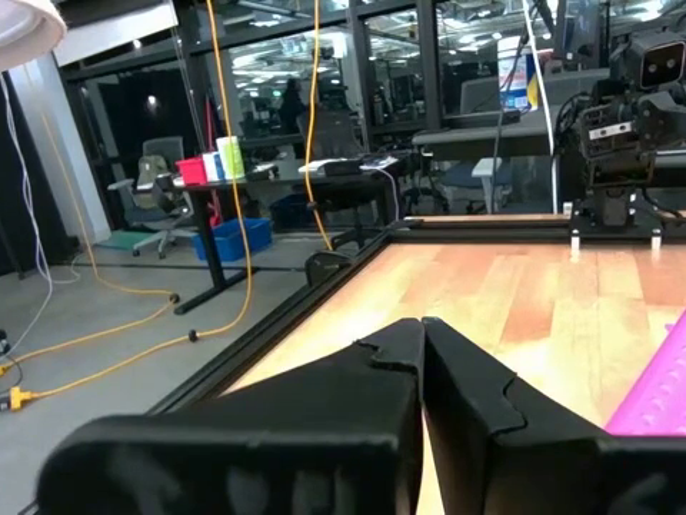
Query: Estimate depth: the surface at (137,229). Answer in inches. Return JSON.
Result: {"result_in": 206.9}
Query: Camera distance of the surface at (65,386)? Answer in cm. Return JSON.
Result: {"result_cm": 244.0}
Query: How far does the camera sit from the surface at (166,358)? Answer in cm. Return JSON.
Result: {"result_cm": 257.7}
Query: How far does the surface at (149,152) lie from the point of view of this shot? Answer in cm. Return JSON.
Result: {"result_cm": 466.4}
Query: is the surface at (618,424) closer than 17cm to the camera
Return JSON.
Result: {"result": false}
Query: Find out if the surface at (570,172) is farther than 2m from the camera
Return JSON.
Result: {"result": false}
